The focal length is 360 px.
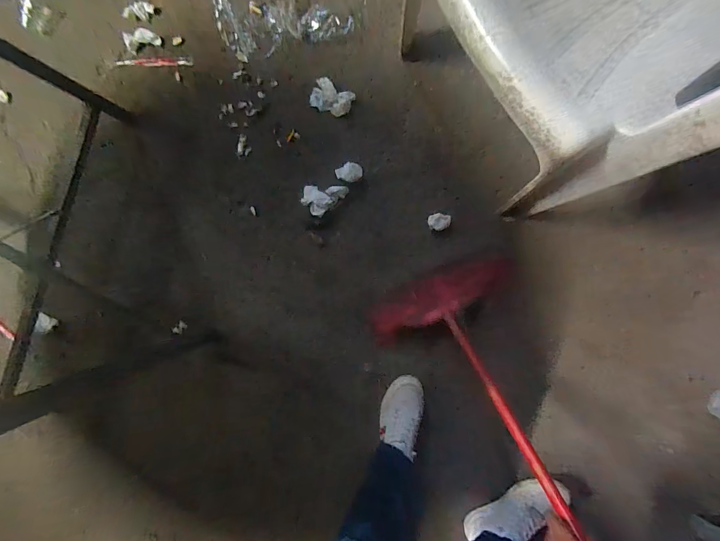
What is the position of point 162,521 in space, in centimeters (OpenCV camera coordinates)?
(-62.8, 79.6, 112.1)

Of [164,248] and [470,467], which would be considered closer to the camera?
[470,467]

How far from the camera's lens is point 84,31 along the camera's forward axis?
999mm

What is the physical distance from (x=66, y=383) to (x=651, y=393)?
1.503 meters

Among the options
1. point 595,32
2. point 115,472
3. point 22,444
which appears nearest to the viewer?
point 595,32

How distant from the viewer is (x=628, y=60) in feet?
1.668

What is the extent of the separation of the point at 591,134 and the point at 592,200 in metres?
0.473

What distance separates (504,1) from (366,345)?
0.775 m

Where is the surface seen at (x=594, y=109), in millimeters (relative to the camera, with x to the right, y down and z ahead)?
(314, -215, 494)

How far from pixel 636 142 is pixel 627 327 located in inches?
25.22

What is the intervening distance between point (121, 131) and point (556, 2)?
1013mm

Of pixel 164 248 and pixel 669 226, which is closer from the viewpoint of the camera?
pixel 669 226

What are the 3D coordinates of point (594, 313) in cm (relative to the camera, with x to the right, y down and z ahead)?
(59.8, 10.9, 93.1)

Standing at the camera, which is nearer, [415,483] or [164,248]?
[415,483]

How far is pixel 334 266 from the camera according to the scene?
3.246ft

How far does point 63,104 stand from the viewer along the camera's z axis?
1.049 meters

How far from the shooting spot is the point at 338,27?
92.4 cm

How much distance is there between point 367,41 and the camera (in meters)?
0.924

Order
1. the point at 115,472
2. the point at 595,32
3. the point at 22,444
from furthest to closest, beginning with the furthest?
the point at 115,472 → the point at 22,444 → the point at 595,32

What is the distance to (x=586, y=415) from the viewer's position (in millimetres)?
918

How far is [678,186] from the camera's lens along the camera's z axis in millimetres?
842

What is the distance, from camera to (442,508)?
93.3 cm

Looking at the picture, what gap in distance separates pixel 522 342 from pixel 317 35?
3.111 ft
